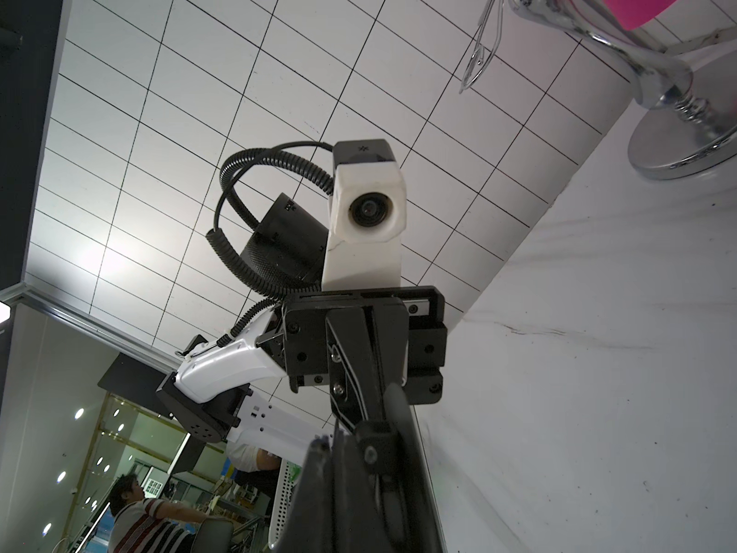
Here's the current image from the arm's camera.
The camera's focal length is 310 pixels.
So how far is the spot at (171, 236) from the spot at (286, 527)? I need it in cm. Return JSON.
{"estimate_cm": 73.1}
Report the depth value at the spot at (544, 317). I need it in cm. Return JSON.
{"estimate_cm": 50.3}
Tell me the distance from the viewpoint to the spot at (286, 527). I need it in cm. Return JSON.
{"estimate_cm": 6.0}
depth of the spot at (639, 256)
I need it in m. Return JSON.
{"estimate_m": 0.423}
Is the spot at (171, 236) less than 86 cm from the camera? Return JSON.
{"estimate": true}
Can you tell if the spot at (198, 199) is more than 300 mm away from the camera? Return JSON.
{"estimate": true}
